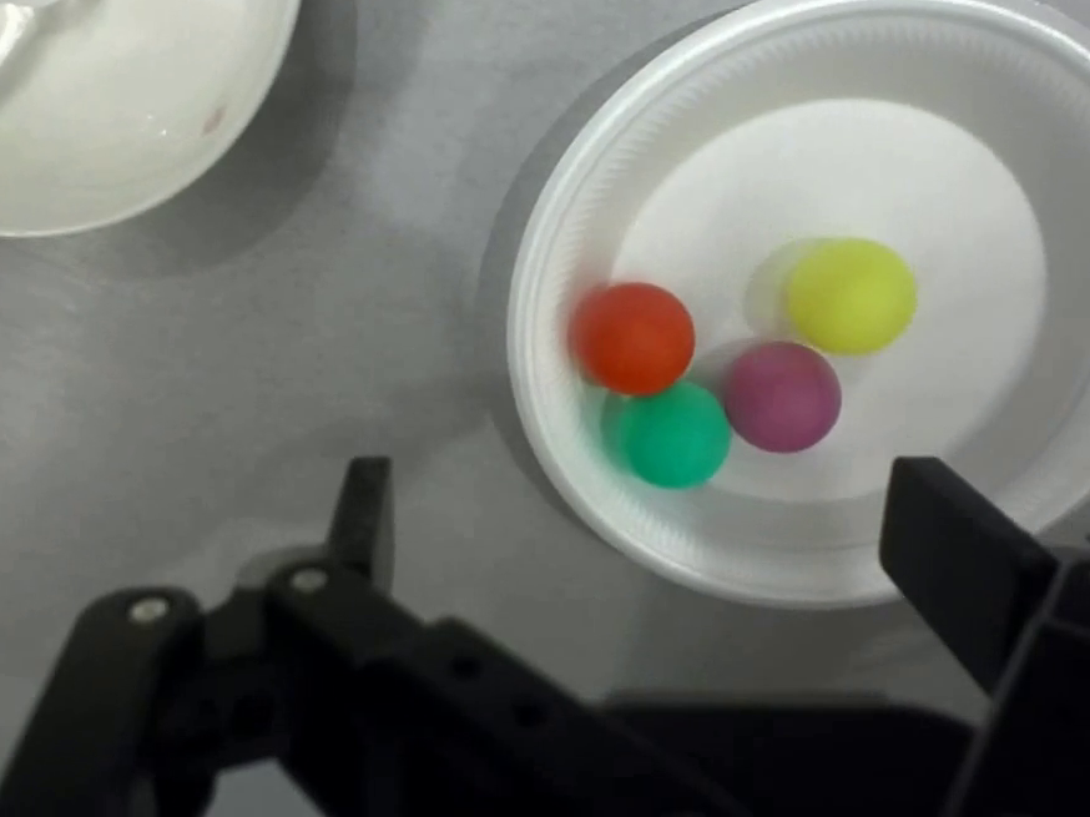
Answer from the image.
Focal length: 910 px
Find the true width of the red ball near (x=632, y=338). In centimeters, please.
About 4.3 centimeters across.
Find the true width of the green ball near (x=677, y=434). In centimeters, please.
About 4.6 centimeters across.
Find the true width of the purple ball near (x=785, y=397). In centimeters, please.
About 3.8 centimeters across.
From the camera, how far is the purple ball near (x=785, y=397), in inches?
Close to 12.1 inches.
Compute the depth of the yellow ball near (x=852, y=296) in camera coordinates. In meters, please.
0.300 meters from the camera.
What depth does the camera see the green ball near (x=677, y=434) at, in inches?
The camera is 12.4 inches from the green ball near (x=677, y=434).
